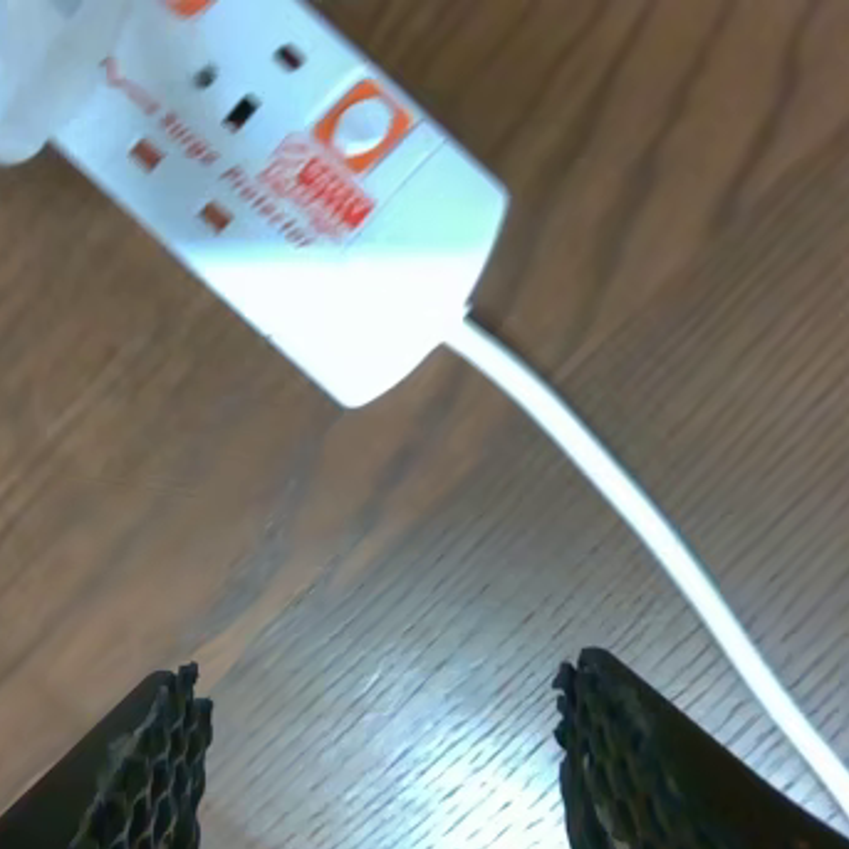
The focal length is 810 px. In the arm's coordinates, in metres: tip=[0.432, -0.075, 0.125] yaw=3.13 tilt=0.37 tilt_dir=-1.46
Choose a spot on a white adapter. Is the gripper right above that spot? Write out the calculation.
White adapter: at (206, 100)
Going straight down, the gripper lands at: (379, 535)
Error right in the image ≈ -0.040 m
Error up in the image ≈ 0.110 m
Image right, in the arm's axes = (cos(yaw), sin(yaw)) = (cos(3.13), sin(3.13)) = (-1.000, 0.012)
Image up, in the arm's axes = (-sin(yaw), cos(yaw)) = (-0.012, -1.000)
Move = error right * image right + error up * image up = -0.040 * (-1.000, 0.012) + 0.110 * (-0.012, -1.000) = (0.039, -0.110) m
Goal = tip + move = (0.432, -0.075) + (0.039, -0.110) = (0.471, -0.185) m
Distance to move = sqrt(0.039^2 + (-0.110)^2) = 0.117 m
Lined up (within 0.02 m)? 0.117 >= 0.02, so no
